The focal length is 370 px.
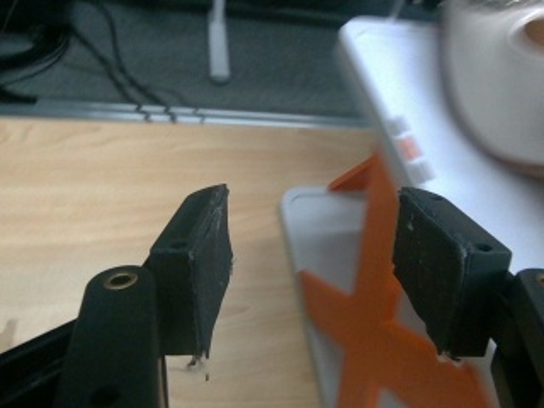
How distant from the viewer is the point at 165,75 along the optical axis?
1362 mm

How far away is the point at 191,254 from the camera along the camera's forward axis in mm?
69

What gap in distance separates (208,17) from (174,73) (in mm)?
411

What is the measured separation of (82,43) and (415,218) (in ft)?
5.267

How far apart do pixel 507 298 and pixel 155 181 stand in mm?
303

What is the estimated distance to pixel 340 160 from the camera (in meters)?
0.389

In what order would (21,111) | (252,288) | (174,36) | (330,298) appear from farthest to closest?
1. (174,36)
2. (21,111)
3. (252,288)
4. (330,298)

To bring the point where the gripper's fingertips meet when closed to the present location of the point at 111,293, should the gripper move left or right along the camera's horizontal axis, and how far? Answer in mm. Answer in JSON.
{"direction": "left", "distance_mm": 39}

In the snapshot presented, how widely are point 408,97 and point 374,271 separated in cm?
8.5

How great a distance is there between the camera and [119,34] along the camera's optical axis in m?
1.455

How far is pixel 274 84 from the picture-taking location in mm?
1461

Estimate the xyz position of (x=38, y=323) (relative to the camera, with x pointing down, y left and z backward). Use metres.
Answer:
(0.080, 0.155, -0.246)

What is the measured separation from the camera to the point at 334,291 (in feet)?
0.758

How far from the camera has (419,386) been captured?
0.152 metres

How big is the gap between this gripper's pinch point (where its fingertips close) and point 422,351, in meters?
0.081

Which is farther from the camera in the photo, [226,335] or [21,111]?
[21,111]

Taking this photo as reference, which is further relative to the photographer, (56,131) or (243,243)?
(56,131)

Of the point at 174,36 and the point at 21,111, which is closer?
the point at 21,111

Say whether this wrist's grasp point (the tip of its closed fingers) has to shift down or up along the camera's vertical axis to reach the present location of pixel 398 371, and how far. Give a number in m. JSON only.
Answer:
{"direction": "down", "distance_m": 0.068}

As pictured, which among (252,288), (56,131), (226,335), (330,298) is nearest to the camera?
(330,298)

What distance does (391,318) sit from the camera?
6.72 inches

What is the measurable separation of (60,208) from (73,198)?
0.043ft

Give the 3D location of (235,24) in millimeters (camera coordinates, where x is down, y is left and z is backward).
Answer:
(-801, 162, -1646)

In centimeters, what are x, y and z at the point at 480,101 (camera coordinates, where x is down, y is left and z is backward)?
(-4.5, -9.1, -15.9)

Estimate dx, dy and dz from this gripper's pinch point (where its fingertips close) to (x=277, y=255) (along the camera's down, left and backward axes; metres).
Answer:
(0.036, 0.007, -0.197)

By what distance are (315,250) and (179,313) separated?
246mm

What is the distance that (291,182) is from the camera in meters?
0.358
